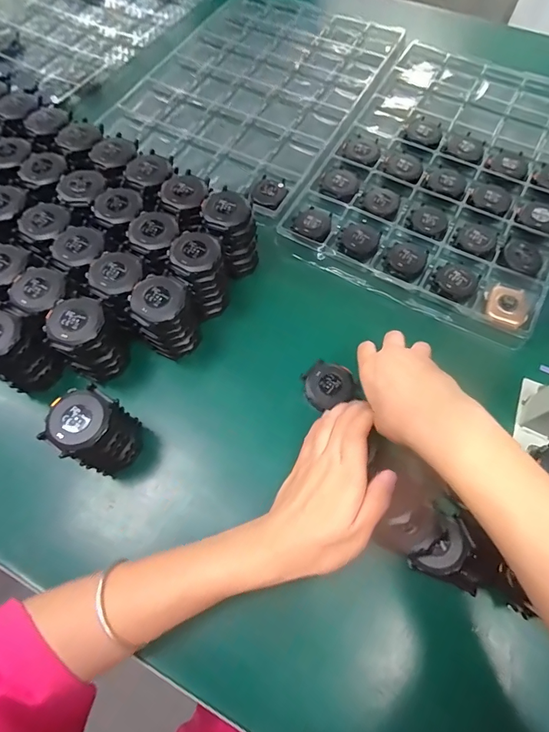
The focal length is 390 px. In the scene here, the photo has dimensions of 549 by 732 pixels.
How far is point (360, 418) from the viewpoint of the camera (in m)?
0.331

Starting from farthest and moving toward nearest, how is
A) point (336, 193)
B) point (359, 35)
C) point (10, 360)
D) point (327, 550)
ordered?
point (359, 35) > point (336, 193) > point (10, 360) > point (327, 550)

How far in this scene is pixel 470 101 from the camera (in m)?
0.572

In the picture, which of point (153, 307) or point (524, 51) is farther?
point (524, 51)

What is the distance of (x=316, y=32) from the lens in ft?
2.099

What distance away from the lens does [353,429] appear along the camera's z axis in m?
0.328

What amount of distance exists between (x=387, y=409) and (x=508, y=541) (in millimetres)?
108

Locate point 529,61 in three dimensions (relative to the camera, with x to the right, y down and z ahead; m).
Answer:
(0.437, -0.521, 0.676)

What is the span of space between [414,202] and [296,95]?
265 mm

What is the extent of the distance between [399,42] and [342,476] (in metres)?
0.687

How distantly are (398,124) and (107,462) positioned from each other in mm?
570

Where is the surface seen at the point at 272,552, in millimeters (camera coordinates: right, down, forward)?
(-2, 137, 290)

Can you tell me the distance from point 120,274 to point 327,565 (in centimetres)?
30.2

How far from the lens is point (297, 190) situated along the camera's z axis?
48.9 centimetres

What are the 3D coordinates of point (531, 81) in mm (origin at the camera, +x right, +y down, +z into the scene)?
(377, -419, 580)

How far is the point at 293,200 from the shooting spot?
0.482 m

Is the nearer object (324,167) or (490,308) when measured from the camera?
(490,308)

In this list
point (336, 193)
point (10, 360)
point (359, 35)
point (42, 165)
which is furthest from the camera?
point (359, 35)

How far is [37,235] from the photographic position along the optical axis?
0.382 m

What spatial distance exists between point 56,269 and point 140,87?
375 millimetres

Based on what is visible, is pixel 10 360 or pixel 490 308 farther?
pixel 490 308

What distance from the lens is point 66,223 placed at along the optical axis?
38.8 cm

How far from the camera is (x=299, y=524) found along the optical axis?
29.8cm
